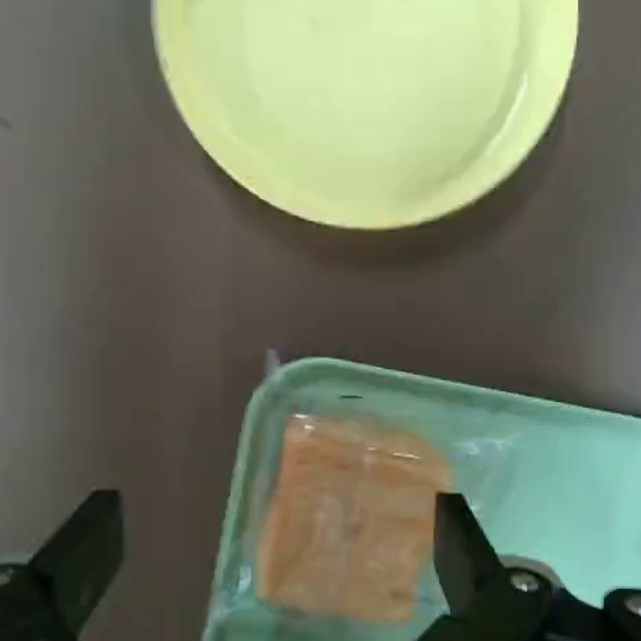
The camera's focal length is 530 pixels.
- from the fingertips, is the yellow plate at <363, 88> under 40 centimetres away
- yes
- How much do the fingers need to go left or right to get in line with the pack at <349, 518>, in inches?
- right 0.9 inches
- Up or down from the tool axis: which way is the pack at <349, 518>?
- down
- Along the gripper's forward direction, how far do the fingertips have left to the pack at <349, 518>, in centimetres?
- 5.8 centimetres
